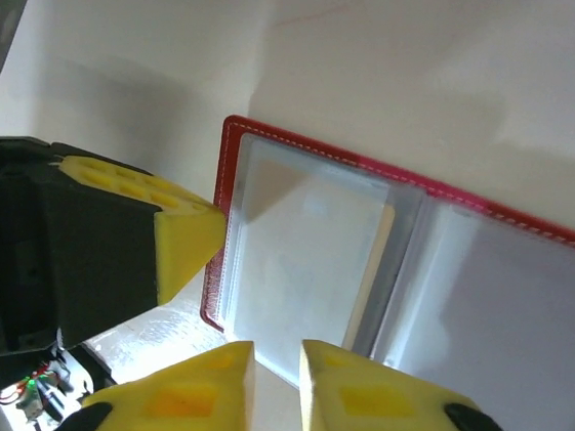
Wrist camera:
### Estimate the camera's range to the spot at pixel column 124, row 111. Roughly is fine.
21cm

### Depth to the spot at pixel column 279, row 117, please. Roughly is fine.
15cm

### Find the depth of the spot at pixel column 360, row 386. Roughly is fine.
7cm

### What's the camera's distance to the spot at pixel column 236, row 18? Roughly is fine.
15cm

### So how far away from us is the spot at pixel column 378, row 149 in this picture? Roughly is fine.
14cm

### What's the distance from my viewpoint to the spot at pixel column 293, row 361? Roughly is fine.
16cm

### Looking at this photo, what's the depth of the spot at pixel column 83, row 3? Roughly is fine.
20cm

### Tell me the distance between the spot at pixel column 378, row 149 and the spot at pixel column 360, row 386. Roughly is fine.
8cm

